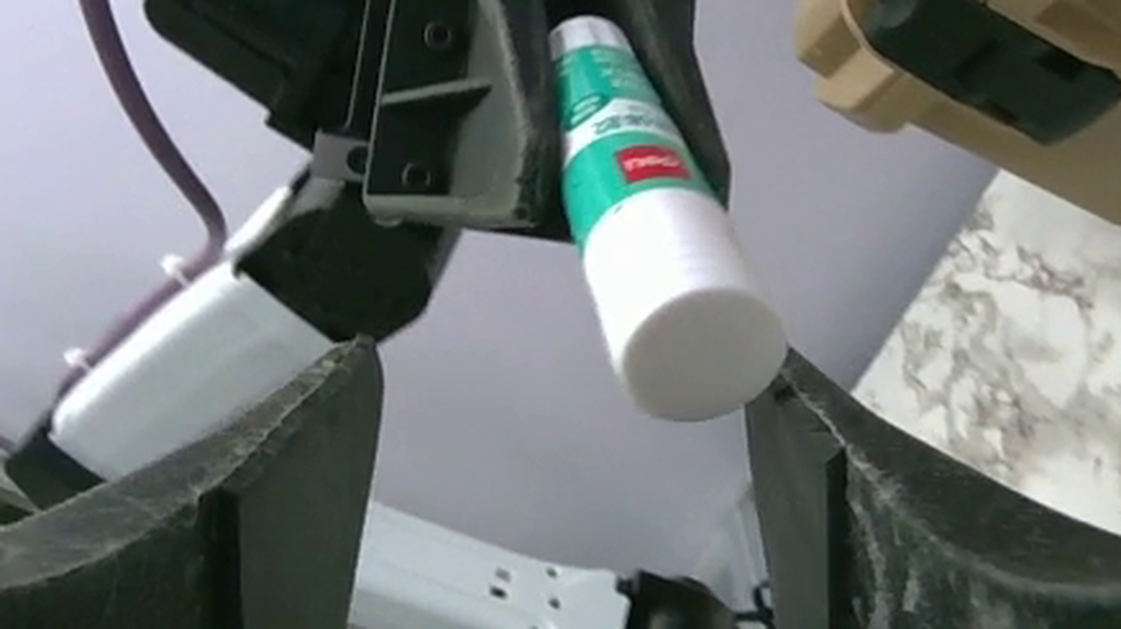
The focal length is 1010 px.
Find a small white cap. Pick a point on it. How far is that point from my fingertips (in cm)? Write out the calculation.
Where the fingertips would meet: at (559, 364), depth ≈ 14.9 cm
Small white cap: at (689, 328), depth ≈ 10.7 cm
Forward = object depth − fingertip depth = 10.7 − 14.9 = -4.2 cm
Right of the fingertips ≈ 1.5 cm
Down from the fingertips ≈ -0.9 cm
Straight-line distance = √(forward² + right² + down²) = √((-4.2)² + 1.5² + (-0.9)²) = 4.5 cm
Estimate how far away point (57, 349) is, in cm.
78.5
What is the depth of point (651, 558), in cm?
85.7
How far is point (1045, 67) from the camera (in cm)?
41.9
